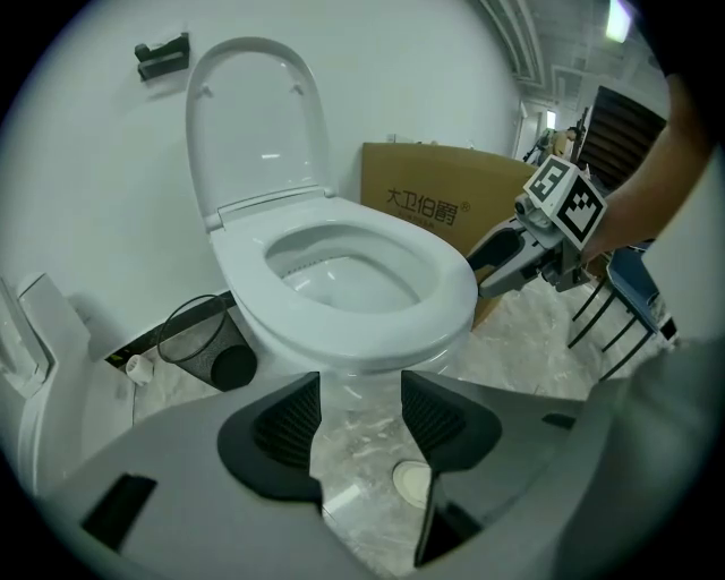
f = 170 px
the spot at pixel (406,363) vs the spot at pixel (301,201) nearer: spot at pixel (406,363)
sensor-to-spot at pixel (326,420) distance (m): 0.43
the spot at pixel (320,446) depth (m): 0.38
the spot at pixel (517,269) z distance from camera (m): 0.15
